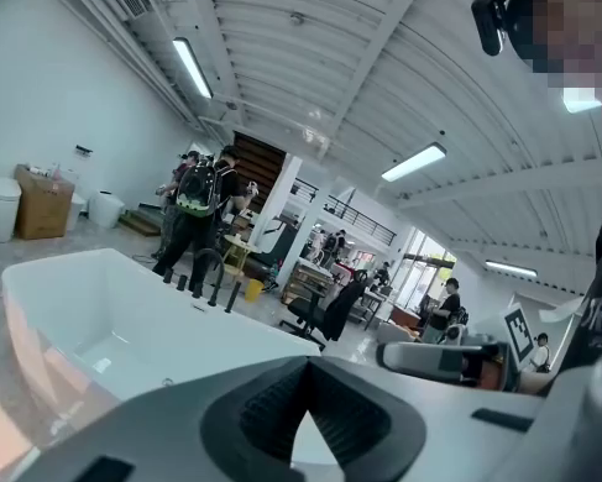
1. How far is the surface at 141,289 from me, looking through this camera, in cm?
80.9 centimetres, roughly.
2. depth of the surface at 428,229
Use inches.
The surface at 428,229 sits about 139.5 inches away.
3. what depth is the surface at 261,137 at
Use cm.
326.1 centimetres.
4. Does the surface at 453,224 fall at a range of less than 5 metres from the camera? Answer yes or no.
yes
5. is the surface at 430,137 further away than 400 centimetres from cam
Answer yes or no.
no
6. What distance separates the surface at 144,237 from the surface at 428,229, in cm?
Around 538.2 centimetres, point to point.
